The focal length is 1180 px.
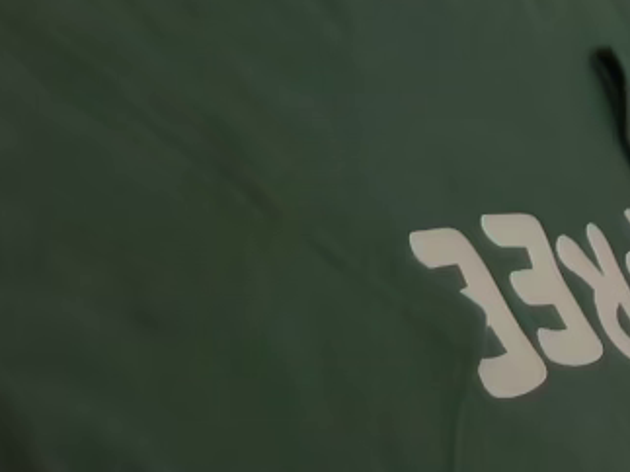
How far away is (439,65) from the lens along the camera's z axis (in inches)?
15.80

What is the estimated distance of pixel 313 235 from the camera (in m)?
0.297

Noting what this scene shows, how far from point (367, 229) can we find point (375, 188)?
19mm

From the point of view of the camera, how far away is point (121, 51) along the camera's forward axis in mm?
285

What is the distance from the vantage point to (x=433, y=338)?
0.309m

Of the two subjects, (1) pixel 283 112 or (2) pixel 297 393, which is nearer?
(2) pixel 297 393

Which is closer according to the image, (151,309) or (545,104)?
(151,309)

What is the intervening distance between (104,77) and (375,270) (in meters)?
0.085

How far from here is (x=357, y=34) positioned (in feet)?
1.227

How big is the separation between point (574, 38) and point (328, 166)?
213 millimetres

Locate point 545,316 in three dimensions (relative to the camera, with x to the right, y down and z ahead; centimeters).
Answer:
(6.9, 2.4, 35.6)

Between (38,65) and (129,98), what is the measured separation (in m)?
0.025

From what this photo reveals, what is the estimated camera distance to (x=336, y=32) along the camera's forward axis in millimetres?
366

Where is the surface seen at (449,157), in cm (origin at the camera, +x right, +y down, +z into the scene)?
(4.2, -2.4, 37.1)

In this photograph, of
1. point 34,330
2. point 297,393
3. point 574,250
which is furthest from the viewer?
point 574,250

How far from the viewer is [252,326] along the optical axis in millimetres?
261

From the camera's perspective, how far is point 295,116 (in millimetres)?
324

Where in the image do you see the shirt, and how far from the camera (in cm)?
(164, 225), 25.9 cm
